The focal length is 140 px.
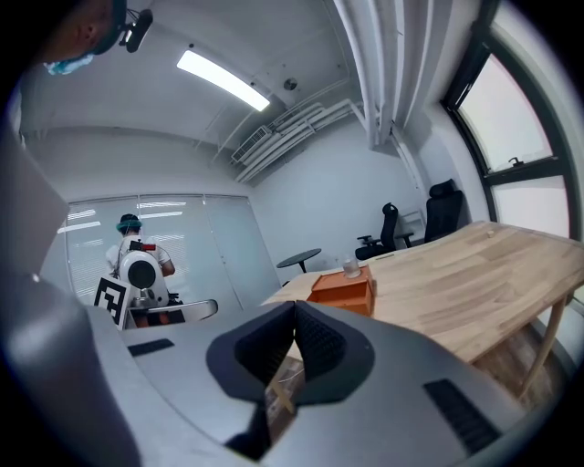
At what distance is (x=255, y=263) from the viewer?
2670mm

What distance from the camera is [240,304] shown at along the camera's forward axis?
2134 mm

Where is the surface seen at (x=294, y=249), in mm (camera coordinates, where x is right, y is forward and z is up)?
(0, 2889, -366)

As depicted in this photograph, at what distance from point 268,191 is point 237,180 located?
29.05 inches

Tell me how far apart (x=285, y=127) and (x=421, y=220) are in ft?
9.12

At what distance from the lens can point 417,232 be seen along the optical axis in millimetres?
1755

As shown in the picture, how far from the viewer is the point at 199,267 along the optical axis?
1.82 m

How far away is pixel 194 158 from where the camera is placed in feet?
7.13

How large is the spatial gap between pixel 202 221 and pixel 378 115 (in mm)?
3210

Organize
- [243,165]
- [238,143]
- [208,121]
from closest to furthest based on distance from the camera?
[208,121] < [238,143] < [243,165]

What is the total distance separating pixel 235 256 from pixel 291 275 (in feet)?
4.12

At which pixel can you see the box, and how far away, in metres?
(345, 290), 0.508 metres

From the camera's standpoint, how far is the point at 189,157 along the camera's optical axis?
2.08 m

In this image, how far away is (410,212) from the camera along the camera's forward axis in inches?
70.27

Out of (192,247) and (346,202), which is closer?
(192,247)

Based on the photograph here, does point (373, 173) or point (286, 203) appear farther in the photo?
point (286, 203)

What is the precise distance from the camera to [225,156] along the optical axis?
2800mm

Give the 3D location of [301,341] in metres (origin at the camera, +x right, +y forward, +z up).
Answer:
(0.006, 0.090, -0.084)
